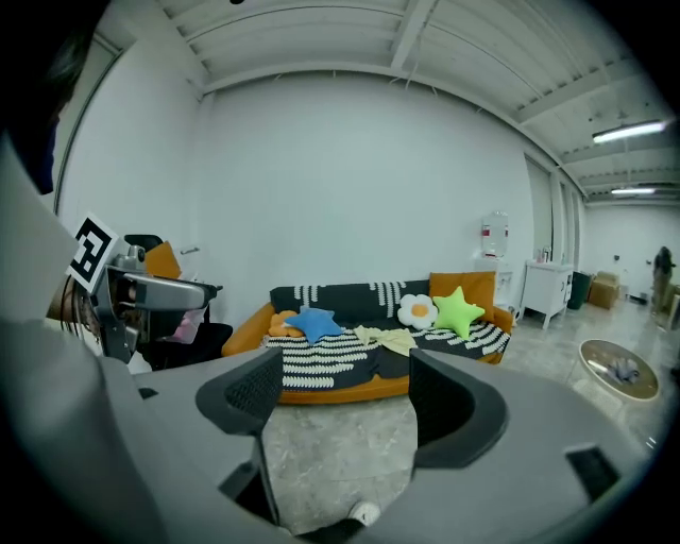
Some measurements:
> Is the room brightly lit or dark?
The room is brightly lit.
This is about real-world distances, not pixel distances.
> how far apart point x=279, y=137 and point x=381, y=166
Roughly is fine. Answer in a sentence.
Point x=381, y=166 lies at a distance from point x=279, y=137 of about 88 cm.
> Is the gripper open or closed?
The gripper is open.
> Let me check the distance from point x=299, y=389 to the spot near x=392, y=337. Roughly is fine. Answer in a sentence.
distance from point x=299, y=389 to the spot near x=392, y=337 is roughly 61 cm
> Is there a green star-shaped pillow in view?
Yes, there is a green star-shaped pillow on the sofa.
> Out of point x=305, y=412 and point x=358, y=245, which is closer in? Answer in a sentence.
From the camera's viewpoint, the closer of point x=305, y=412 and point x=358, y=245 is point x=305, y=412.
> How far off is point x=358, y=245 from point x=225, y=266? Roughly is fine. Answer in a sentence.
The distance separating point x=225, y=266 and point x=358, y=245 is roughly 113 cm.
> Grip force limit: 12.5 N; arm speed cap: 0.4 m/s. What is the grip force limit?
The grip force limit is 12.5 N.
